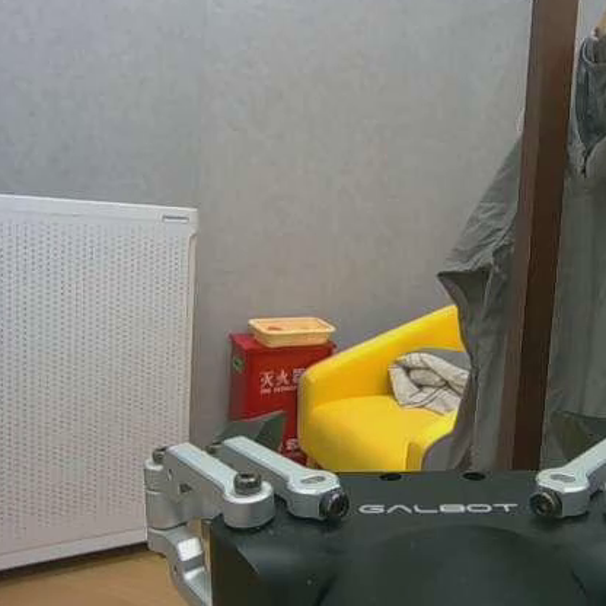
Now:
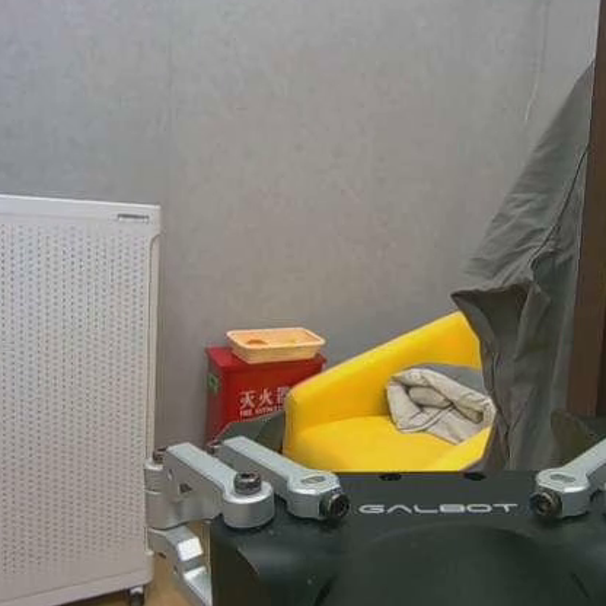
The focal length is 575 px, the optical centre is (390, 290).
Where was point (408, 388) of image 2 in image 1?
[409, 370]
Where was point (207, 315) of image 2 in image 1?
[231, 305]
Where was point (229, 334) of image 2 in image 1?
[251, 321]
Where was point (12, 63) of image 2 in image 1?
[69, 86]
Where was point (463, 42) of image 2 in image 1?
[460, 61]
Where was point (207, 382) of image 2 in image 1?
[231, 364]
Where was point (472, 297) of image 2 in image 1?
[452, 277]
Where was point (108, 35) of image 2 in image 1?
[149, 60]
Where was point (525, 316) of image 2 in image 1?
[487, 289]
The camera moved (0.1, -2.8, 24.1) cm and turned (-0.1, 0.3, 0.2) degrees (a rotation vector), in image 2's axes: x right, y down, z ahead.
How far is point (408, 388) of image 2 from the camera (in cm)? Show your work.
Match in image 1: (409, 370)
Lens distortion: small
Corrected for the turn = (409, 370) rotated by (0.1, -0.3, -0.2) degrees = (406, 369)
Shift in y = 369 - 388 = -19 px
Pixels from centre = 369 - 290 = 79 px
Depth = (focal length * move down - pixels from centre * move ahead) / shift = (575 * (-2.8) - 79 * 24.1) / (-19) = (-1610 - 1903.9) / (-19) = -3513.9 / (-19) = 184.9 cm
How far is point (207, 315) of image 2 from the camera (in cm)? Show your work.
Match in image 1: (231, 305)
Lens distortion: small
Corrected for the turn = (231, 305) rotated by (0.1, -0.3, -0.2) degrees = (228, 305)
Shift in x = 228 - 207 = 21 px
Pixels from centre = 228 - 390 = -162 px
Depth = (focal length * move right - pixels from centre * move ahead) / shift = (575 * 0.1 - (-162) * 24.1) / 21 = (57.5 - (-3904.2)) / 21 = 3961.7 / 21 = 188.7 cm
